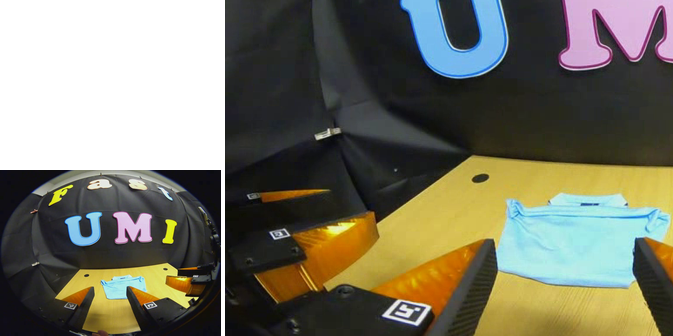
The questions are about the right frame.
**Question:** How far into the scene is the spot at pixel (513, 164), counting from the camera? Tell me briefly.
**Answer:** Looks like 81.3 cm.

**Question:** Between the shirt near (577, 244) and the spot at pixel (449, 59), which is at greater depth? Answer in a sentence.
**Answer:** That would be the spot at pixel (449, 59).

**Question:** Need depth of the spot at pixel (371, 299) from the camera. Tell me briefly.
**Answer:** Looks like 9.3 cm.

**Question:** Between the spot at pixel (412, 129) and the spot at pixel (554, 124), which is at greater depth? Answer in a sentence.
**Answer:** My answer is the spot at pixel (412, 129).

**Question:** Tell me how far it is between the spot at pixel (513, 164) and the shirt near (577, 244). Tell me briefly.
**Answer:** Looks like 40.3 cm.

